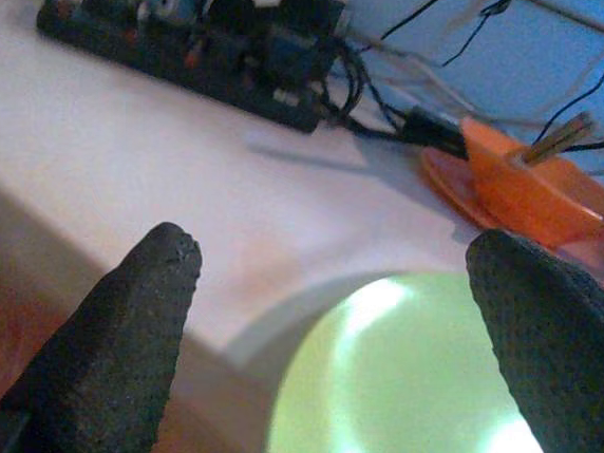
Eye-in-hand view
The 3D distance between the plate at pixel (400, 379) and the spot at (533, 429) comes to 11 cm.
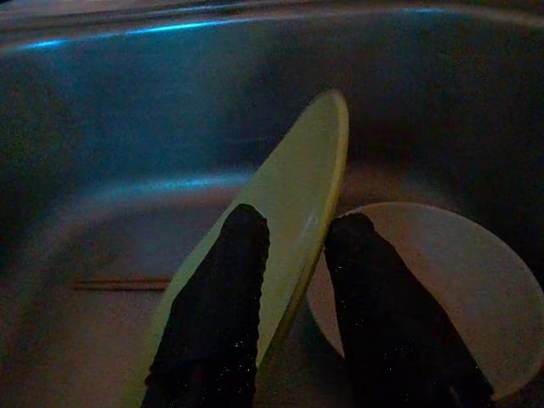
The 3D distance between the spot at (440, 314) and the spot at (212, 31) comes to 26 cm.
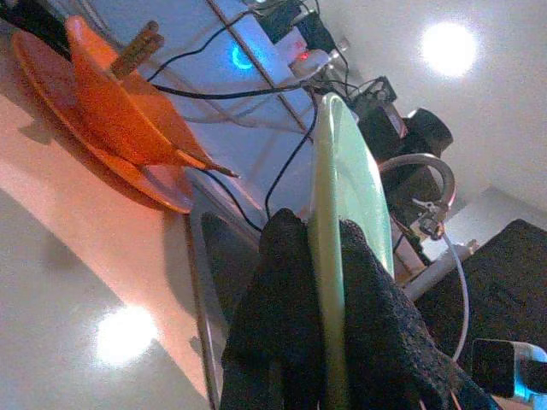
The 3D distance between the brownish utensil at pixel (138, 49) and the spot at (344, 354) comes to 23 cm.
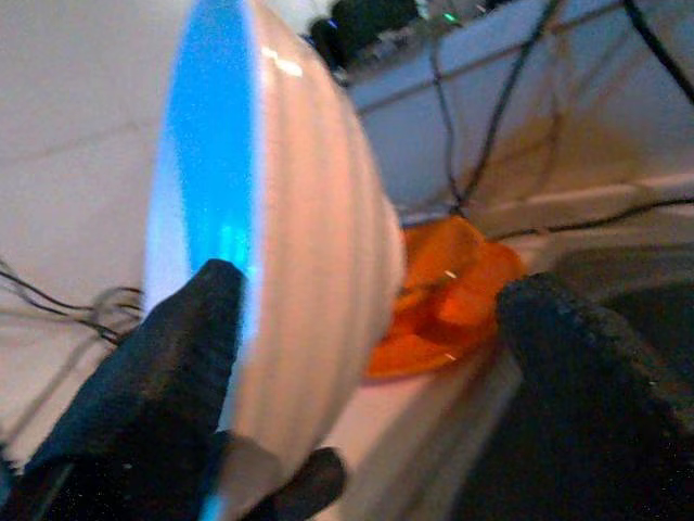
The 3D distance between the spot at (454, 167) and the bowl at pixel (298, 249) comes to 47 cm.
